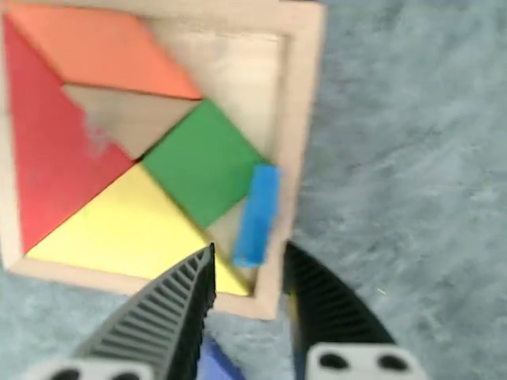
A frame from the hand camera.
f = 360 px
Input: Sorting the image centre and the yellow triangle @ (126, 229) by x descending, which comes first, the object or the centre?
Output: the centre
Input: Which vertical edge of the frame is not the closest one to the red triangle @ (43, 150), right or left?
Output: right
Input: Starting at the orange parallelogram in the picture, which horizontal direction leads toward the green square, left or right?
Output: right
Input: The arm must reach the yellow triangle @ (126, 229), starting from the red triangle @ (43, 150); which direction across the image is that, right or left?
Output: right
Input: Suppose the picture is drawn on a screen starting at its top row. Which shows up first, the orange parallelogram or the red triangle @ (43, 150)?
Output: the orange parallelogram
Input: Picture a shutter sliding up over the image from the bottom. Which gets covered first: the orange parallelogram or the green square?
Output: the green square
